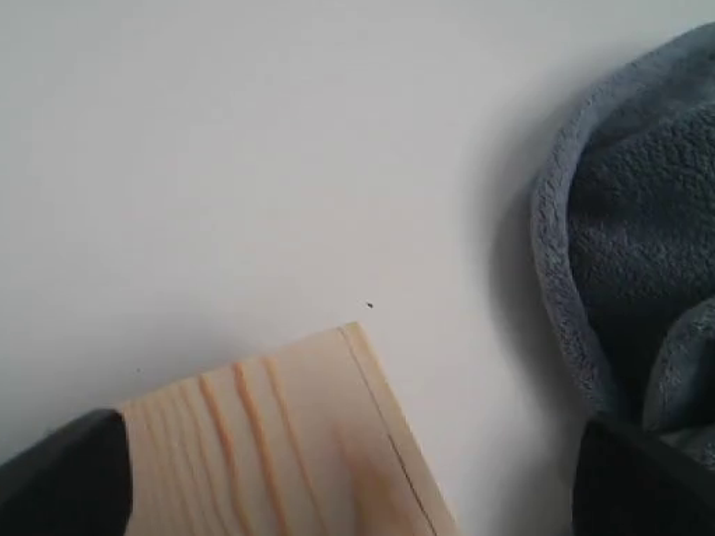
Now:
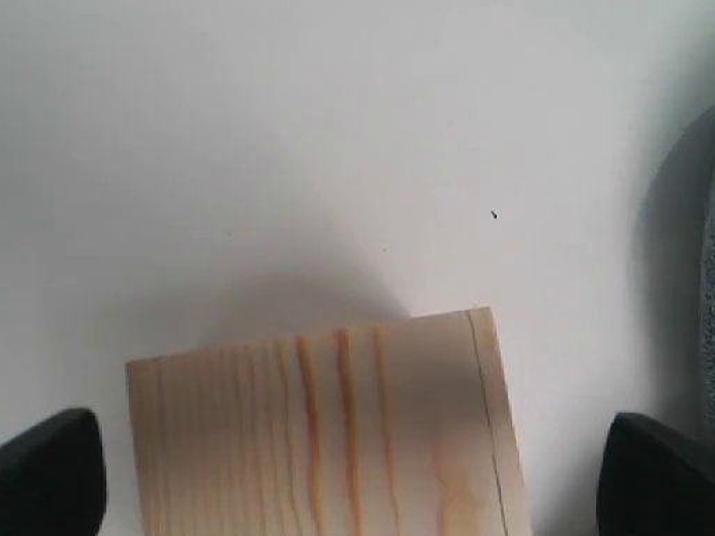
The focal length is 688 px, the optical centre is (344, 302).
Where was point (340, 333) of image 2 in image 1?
[235, 367]
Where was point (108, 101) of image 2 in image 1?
[15, 282]
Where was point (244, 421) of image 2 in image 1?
[163, 458]
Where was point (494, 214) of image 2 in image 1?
[368, 303]
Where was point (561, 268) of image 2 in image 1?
[437, 332]
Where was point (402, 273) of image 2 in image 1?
hidden
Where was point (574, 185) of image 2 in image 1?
[428, 266]
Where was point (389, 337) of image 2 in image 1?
[277, 362]
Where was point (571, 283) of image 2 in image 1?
[449, 342]
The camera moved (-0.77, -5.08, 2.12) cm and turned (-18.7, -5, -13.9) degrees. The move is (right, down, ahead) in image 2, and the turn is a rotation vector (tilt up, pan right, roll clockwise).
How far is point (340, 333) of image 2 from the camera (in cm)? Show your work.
Match in image 1: (235, 367)
Lens distortion: small
Corrected for the turn = (235, 367) rotated by (18.7, 5, 13.9) degrees = (309, 120)
Disparity in y = 120 - 333 = -213 px
Pixels from centre = 120 - 302 = -182 px
Depth = (focal length × move down - pixels from centre × move ahead) / disparity = (688 × (-5.08) - (-182) × 2.12) / (-213) = (-3495.04 - (-385.84)) / (-213) = -3109.2 / (-213) = 14.6 cm
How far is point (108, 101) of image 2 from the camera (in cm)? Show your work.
Match in image 1: (15, 282)
Lens distortion: small
Corrected for the turn = (15, 282) rotated by (18.7, 5, 13.9) degrees = (105, -24)
Disparity in y = -24 - 101 = -125 px
Pixels from centre = -24 - 302 = -326 px
Depth = (focal length × move down - pixels from centre × move ahead) / disparity = (688 × (-5.08) - (-326) × 2.12) / (-125) = (-3495.04 - (-691.12)) / (-125) = -2803.92 / (-125) = 22.4 cm
